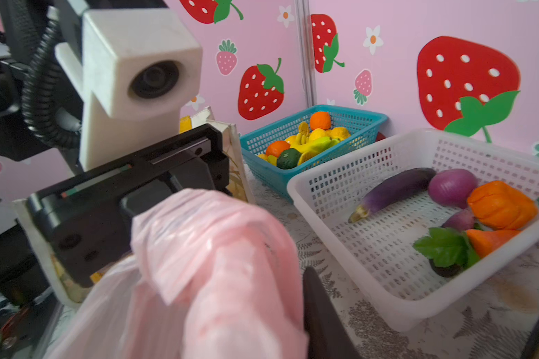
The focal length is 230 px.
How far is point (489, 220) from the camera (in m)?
0.350
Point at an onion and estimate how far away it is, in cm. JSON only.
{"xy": [452, 186], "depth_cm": 39.6}
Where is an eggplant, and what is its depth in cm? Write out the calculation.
Position in the image: (408, 183)
Endpoints: (356, 207), (434, 171)
Apparent size = √((434 − 356)² + (207 − 171)²) = 86 px
Actual size ≈ 17.3 cm
Distance = focal length × actual size ÷ apparent size = 230 × 17.3 ÷ 86 = 46.3 cm
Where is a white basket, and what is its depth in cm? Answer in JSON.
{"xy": [392, 273], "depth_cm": 33.9}
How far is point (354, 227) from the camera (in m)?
0.429
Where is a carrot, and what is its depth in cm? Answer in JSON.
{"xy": [486, 242], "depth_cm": 28.5}
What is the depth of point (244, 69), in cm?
76.3
